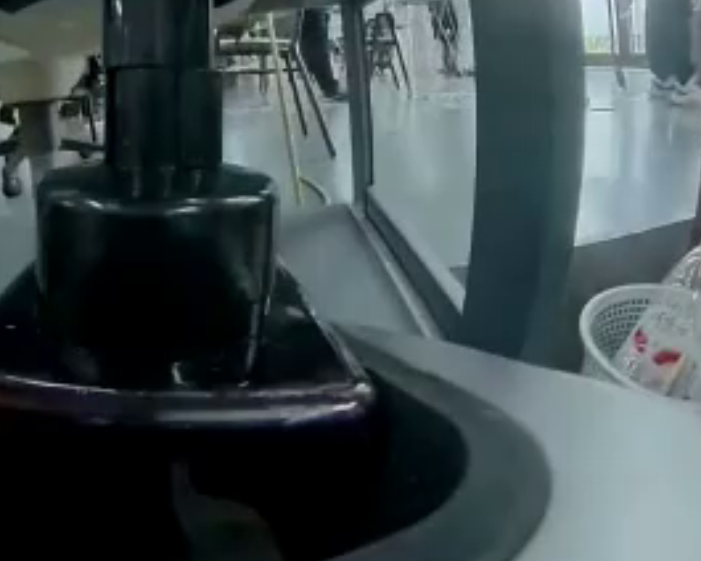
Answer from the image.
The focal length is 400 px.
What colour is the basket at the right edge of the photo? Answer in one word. White
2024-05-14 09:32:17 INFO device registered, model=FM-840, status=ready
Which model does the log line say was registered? Model FM-840
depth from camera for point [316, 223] roughly 0.492 m
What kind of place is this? It is an indoor room with a smooth, shiny floor and some chairs.
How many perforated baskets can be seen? There is one perforated basket.
